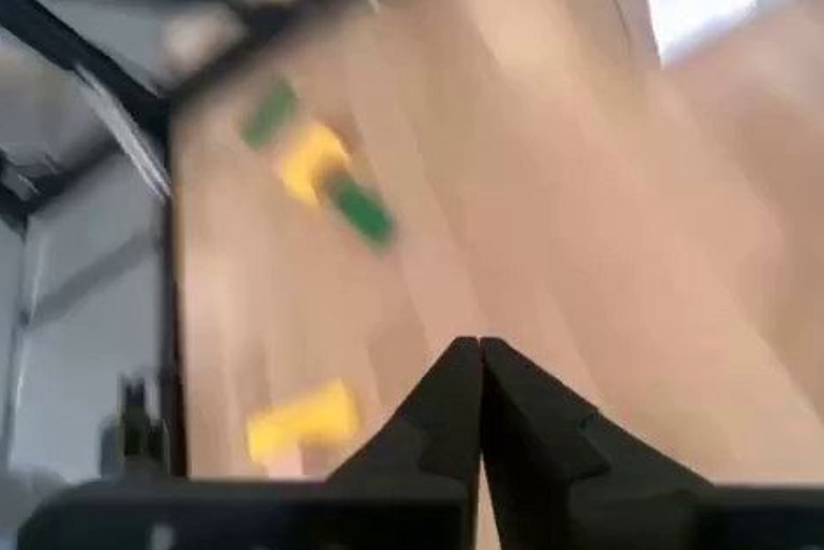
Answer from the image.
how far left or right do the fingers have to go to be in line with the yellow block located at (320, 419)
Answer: Close to 8.3 cm to the left.
